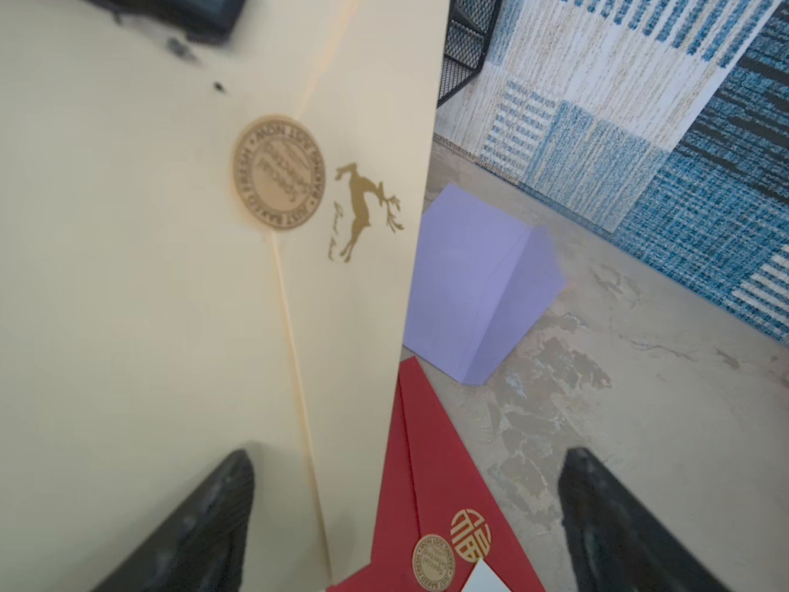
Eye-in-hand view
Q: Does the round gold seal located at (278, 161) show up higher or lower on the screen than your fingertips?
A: The round gold seal located at (278, 161) is higher in the picture.
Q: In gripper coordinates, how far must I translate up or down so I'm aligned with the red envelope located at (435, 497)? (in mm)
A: For the arm to point straight at the red envelope located at (435, 497), its up/down shift in the tool frame is 153 mm down.
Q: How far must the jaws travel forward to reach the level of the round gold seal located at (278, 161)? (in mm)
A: Depth-wise, along the approach, the round gold seal located at (278, 161) lies in front of the fingers by 31 mm.
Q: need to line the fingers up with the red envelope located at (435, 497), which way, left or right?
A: To center on the red envelope located at (435, 497), the arm must translate right.
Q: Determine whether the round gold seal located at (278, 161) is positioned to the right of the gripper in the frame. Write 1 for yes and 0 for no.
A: 0
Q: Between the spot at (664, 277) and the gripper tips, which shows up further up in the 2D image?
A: The spot at (664, 277) is further up in the 2D image.
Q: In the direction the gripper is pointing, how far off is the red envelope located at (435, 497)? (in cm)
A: Along the tool axis, the red envelope located at (435, 497) sits beyond the tool tip by 9.9 cm.
